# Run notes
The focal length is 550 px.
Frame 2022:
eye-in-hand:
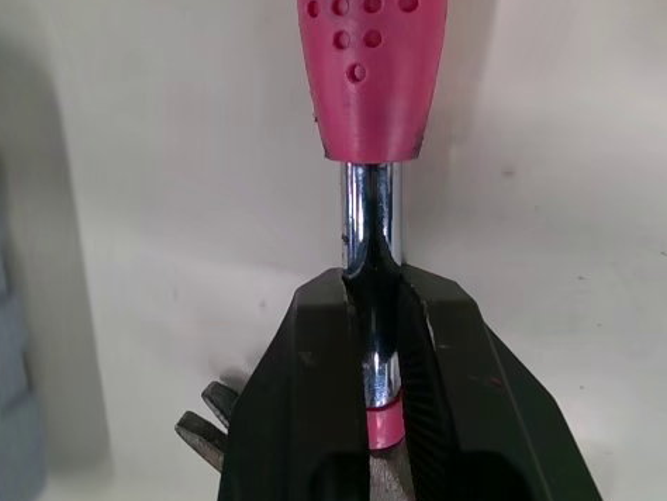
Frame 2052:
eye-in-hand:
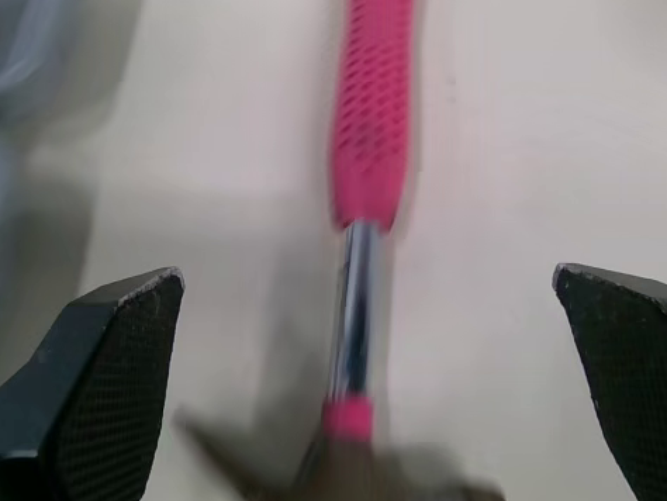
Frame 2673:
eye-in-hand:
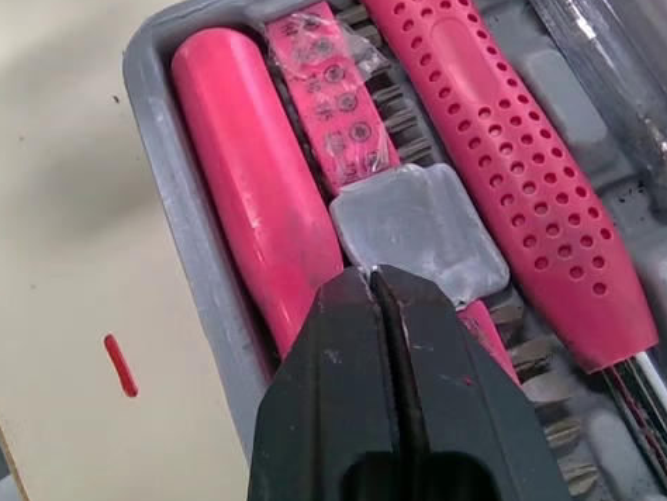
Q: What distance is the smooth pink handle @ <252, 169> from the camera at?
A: 12 centimeters
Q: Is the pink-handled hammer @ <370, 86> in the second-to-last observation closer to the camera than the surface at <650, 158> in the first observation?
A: no
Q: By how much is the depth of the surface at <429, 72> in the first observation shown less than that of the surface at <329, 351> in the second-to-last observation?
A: 6 centimeters
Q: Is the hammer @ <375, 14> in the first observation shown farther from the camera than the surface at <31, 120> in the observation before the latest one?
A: no
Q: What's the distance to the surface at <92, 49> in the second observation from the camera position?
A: 16 centimeters
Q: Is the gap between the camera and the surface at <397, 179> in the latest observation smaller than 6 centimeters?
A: no
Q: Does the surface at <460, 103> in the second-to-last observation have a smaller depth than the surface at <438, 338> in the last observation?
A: no
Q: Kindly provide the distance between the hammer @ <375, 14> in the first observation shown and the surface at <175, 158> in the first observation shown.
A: 5 centimeters
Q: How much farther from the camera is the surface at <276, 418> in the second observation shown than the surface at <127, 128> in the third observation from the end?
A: 3 centimeters
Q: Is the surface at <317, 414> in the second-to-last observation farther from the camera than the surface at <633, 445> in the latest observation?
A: yes
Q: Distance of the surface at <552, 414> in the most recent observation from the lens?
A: 11 centimeters
